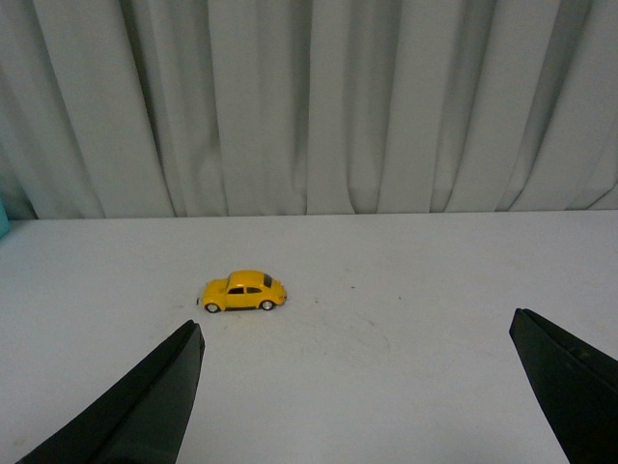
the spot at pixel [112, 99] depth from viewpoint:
55.2 cm
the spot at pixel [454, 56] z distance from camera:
54.1 cm
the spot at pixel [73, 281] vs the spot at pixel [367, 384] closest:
the spot at pixel [367, 384]
